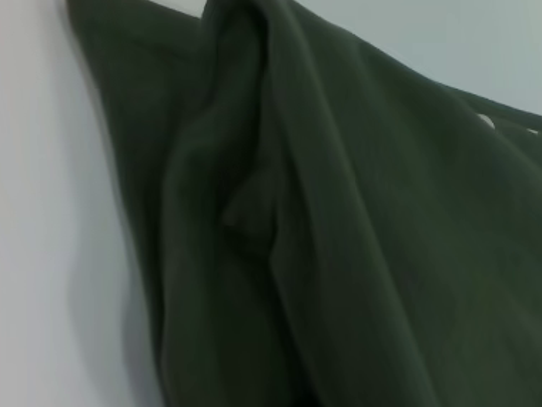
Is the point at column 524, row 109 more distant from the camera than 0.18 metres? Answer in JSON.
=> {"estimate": true}
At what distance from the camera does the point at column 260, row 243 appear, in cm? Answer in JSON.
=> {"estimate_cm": 24.2}
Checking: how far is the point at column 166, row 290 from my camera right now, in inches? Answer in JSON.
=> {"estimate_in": 8.9}
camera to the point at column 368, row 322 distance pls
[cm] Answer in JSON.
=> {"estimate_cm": 21.4}
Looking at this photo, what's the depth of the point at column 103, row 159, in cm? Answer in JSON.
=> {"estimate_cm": 25.0}
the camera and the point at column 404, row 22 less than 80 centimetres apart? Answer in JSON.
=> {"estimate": true}
